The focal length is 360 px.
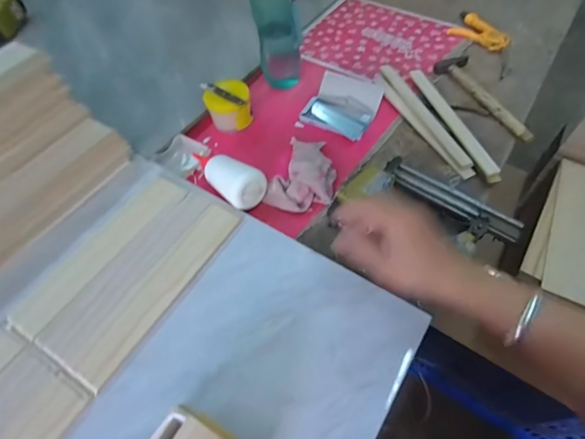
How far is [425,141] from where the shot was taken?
0.609m

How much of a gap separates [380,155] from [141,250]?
0.404m

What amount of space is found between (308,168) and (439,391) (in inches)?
32.09

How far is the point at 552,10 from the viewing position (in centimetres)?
77.8

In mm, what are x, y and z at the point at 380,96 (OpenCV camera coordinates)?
(166, -232, 662)

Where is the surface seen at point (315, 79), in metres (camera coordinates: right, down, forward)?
(0.049, -0.289, 0.738)

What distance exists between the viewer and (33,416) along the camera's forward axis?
41.2cm

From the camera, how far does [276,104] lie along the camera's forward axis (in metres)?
0.720

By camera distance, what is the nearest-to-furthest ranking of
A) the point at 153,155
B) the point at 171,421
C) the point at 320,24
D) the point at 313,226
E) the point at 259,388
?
the point at 171,421, the point at 259,388, the point at 313,226, the point at 153,155, the point at 320,24

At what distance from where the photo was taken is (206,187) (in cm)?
59.0

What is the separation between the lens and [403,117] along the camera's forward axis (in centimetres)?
64.3

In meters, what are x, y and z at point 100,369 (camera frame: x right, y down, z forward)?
(-0.224, 0.176, 0.437)

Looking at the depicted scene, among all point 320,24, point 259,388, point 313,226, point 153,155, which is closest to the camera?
point 259,388

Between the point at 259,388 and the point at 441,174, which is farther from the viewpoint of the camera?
the point at 441,174

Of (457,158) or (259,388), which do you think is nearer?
(259,388)

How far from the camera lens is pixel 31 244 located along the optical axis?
0.542m

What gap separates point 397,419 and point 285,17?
96.7cm

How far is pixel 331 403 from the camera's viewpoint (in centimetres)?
39.9

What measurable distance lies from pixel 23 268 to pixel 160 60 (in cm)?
49.0

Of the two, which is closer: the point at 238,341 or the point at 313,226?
the point at 238,341

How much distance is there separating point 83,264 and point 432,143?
0.572 m

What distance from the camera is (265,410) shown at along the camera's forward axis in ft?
1.310

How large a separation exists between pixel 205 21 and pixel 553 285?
0.900 m
